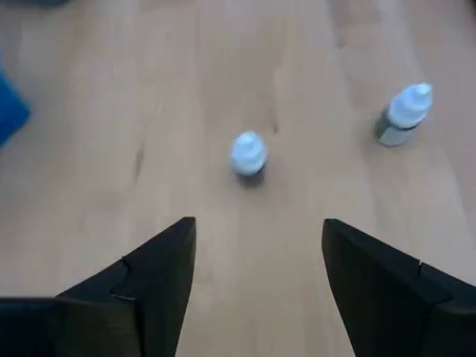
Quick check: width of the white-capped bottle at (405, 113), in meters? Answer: about 0.017 metres
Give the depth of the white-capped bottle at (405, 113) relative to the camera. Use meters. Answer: about 0.172 metres
